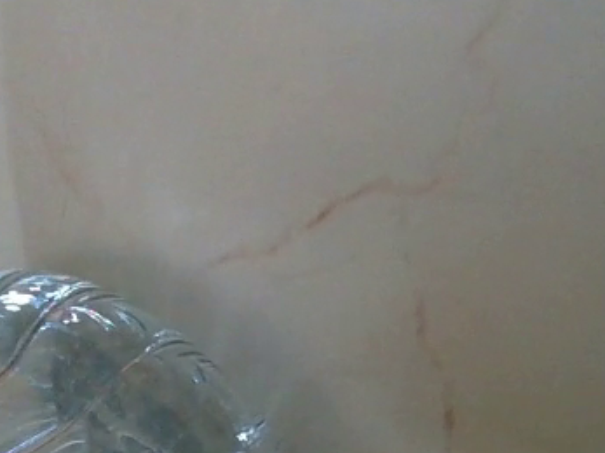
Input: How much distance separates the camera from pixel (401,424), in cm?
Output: 10.2 cm
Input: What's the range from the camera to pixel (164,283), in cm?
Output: 12.3 cm
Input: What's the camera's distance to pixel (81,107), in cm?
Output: 12.0 cm
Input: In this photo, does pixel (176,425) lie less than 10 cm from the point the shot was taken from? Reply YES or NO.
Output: NO
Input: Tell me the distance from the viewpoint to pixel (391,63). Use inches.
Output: 3.3 in
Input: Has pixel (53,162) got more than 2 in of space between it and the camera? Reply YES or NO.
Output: YES
